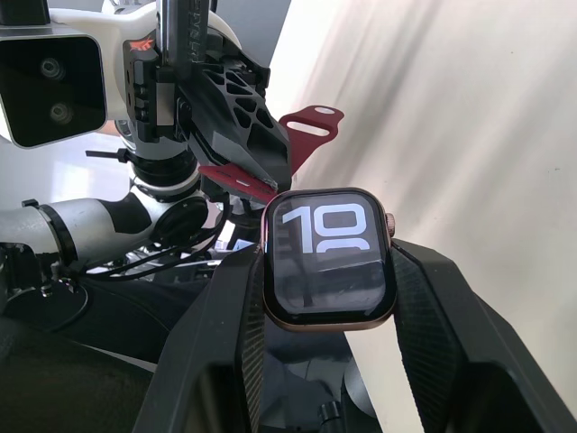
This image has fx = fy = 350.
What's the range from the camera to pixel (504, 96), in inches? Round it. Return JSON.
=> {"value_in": 6}
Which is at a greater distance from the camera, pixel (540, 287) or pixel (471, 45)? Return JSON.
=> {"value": "pixel (471, 45)"}
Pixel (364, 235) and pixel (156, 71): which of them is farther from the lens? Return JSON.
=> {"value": "pixel (156, 71)"}
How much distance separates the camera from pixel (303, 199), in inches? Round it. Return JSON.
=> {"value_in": 4}
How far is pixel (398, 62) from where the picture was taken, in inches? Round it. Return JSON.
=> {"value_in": 9}
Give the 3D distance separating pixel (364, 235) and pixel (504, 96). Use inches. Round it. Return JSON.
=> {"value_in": 4}
